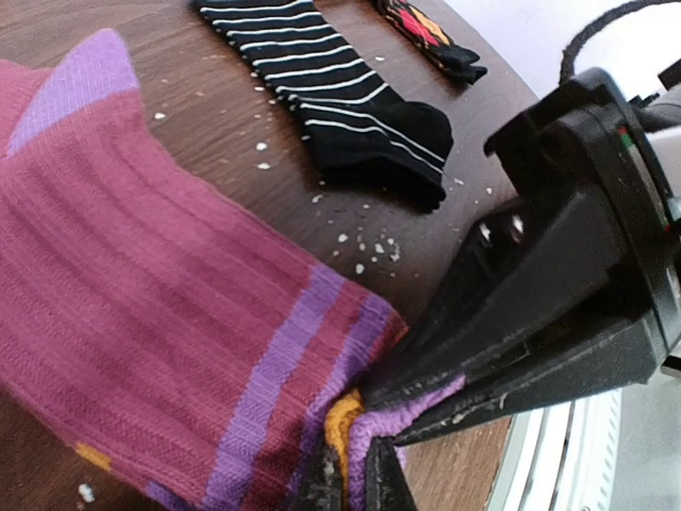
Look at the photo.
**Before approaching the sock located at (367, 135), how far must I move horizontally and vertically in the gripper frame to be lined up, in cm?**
0.5 cm right and 7.5 cm up

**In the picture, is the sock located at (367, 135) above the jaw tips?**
yes

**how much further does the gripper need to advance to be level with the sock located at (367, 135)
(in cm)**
approximately 10.1 cm

